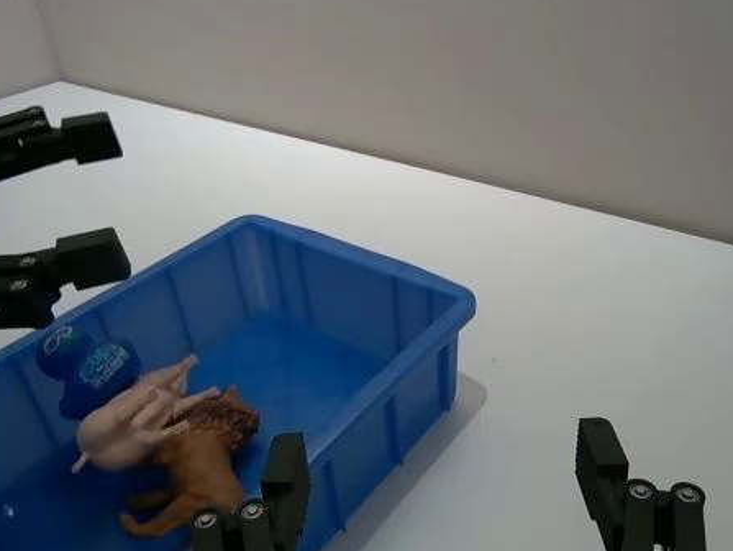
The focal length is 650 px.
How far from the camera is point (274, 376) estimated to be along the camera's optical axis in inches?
15.93

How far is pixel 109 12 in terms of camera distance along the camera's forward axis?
0.823 m

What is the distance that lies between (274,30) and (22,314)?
0.531 metres

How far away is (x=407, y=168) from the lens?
64.5cm

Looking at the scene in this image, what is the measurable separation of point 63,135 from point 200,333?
17.4cm

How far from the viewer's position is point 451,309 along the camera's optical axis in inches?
13.31

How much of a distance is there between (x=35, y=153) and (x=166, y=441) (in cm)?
14.5

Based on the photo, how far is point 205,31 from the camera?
0.737 metres

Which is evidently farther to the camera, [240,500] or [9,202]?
[9,202]

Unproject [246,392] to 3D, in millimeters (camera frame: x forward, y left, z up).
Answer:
(394, 71, -70)

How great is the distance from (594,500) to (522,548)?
6.39 inches

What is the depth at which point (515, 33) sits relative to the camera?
0.527 m

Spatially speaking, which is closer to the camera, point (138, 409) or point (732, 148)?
point (138, 409)

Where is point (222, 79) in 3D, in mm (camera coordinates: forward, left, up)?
(762, 165, 226)

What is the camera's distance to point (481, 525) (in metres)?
0.310

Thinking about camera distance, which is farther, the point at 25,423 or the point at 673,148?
the point at 673,148

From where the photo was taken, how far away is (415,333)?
14.94 inches
